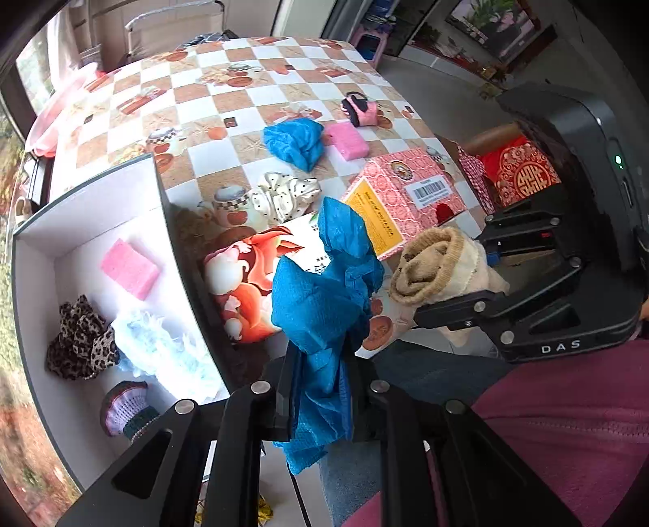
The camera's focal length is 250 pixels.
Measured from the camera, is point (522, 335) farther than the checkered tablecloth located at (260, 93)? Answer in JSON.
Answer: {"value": false}
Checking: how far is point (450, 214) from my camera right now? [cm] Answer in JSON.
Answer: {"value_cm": 19.5}
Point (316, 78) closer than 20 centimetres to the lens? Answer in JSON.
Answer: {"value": false}
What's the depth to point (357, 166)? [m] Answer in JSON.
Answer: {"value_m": 0.369}
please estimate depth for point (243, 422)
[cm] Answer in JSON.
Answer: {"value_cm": 6.1}
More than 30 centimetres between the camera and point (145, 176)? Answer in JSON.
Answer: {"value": false}
